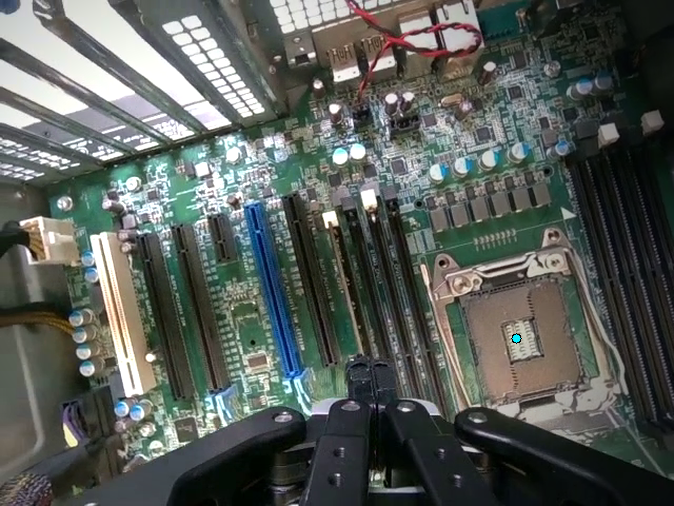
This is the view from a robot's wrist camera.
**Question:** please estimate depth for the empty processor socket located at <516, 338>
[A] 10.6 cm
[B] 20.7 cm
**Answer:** [B] 20.7 cm

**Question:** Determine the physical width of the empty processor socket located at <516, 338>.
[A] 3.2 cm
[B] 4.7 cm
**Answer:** [B] 4.7 cm

